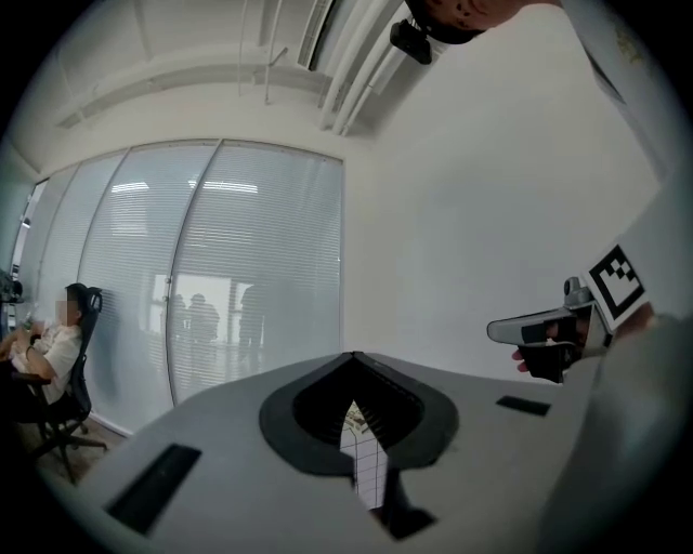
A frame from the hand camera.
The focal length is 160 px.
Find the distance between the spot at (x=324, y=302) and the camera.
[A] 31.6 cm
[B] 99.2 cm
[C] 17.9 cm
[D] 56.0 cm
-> [B] 99.2 cm
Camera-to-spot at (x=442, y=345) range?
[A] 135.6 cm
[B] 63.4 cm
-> [B] 63.4 cm
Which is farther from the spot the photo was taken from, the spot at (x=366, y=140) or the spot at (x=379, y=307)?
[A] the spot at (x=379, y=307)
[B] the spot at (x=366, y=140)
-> [B] the spot at (x=366, y=140)
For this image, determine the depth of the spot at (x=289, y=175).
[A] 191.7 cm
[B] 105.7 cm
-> [B] 105.7 cm
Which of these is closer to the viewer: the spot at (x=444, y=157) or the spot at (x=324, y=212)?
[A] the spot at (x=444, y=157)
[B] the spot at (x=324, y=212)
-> [A] the spot at (x=444, y=157)
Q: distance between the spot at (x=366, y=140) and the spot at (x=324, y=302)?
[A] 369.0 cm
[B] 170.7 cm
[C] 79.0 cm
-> [B] 170.7 cm
